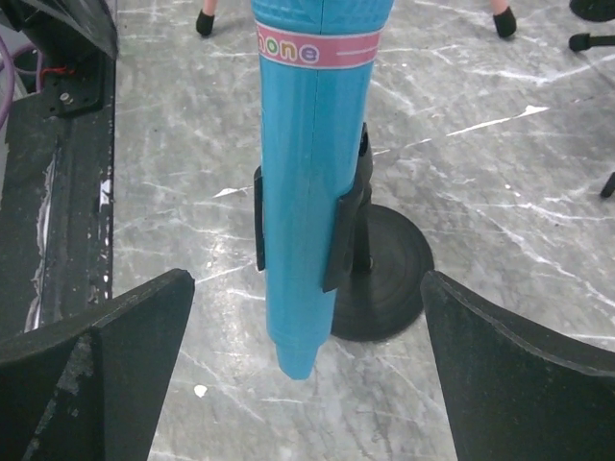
[INFO] the spot at pixel [523, 21] z distance from camera: 44 centimetres
[INFO] farther from camera (the spot at pixel [570, 56] vs the spot at pixel [330, 287]): the spot at pixel [570, 56]
[INFO] depth offset the spot at pixel [88, 126] relative to the spot at pixel [545, 82]: 7 centimetres
